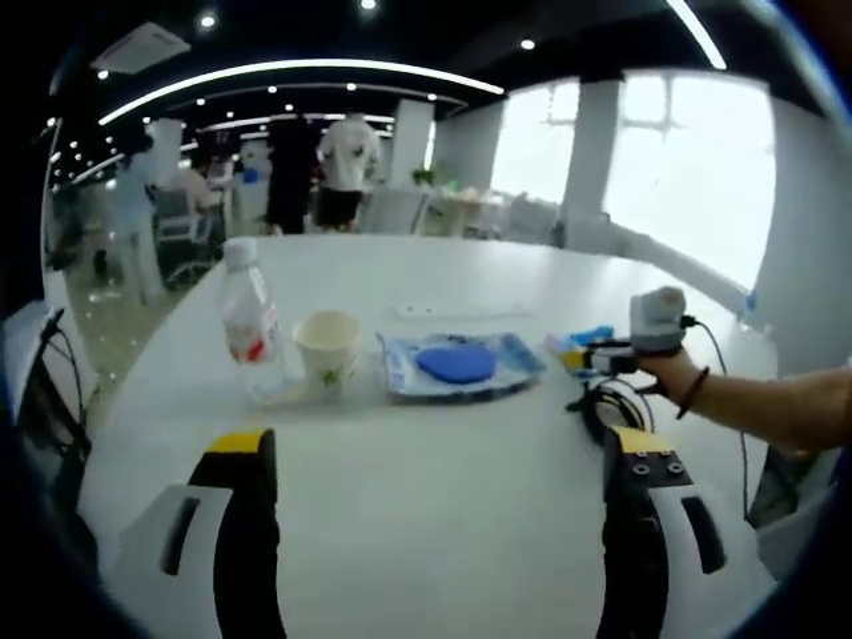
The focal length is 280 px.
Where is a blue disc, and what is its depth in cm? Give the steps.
Location: (462, 365)
Endpoints: (421, 368), (496, 362)
Size in pixels = sqrt((496 - 421)**2 + (368 - 362)**2) = 75 px
True size ~ 10.0 cm
Depth = focal length * true size / size in pixels = 280 * 10.0 / 75 = 37.3 cm
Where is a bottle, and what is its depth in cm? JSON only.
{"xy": [249, 313], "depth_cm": 20.9}
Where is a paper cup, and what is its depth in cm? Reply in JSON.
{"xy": [324, 336], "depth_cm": 29.2}
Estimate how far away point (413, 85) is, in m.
3.918
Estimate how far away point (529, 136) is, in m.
3.333
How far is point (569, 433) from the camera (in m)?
0.278
